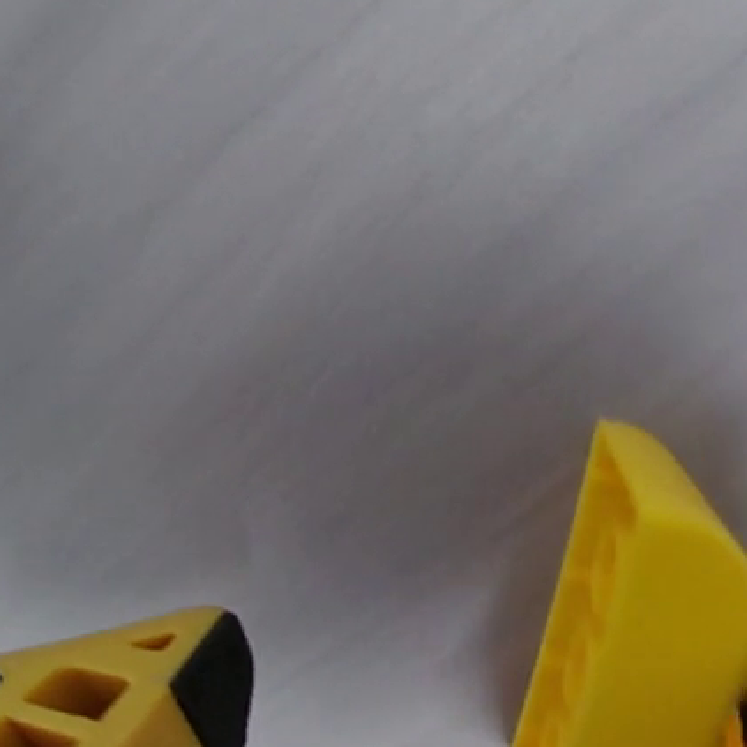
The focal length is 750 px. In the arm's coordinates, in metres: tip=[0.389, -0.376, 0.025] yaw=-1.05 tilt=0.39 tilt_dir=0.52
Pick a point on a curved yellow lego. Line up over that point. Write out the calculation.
Curved yellow lego: pixel (640, 611)
Where the gripper would land: (479, 629)
Offset right in the image: about 0.015 m
Offset up in the image: about 0.022 m
Image right, in the arm's axes = (cos(yaw), sin(yaw)) = (cos(-1.05), sin(-1.05)) = (0.498, -0.867)
Image up, in the arm's axes = (-sin(yaw), cos(yaw)) = (0.867, 0.498)
Move = offset right * image right + offset up * image up = 0.015 * (0.498, -0.867) + 0.022 * (0.867, 0.498) = (0.027, -0.002) m
New position = tip + move = (0.389, -0.376) + (0.027, -0.002) = (0.416, -0.378) m
Length of the move = sqrt(0.027^2 + (-0.002)^2) = 0.027 m
Lined up to begin with (within 0.02 m)? 0.027 >= 0.02, so no
